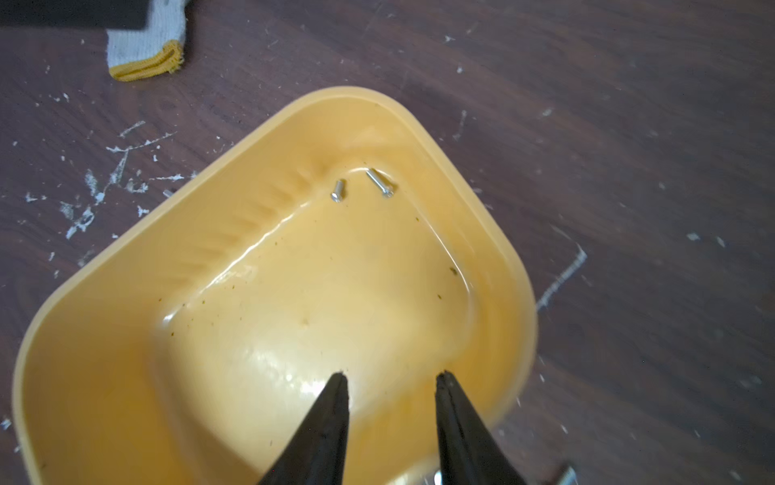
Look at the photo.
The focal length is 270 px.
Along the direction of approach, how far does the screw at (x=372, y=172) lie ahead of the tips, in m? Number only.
0.128
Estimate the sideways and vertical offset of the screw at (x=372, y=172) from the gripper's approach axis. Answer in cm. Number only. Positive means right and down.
[-1.2, -4.1]
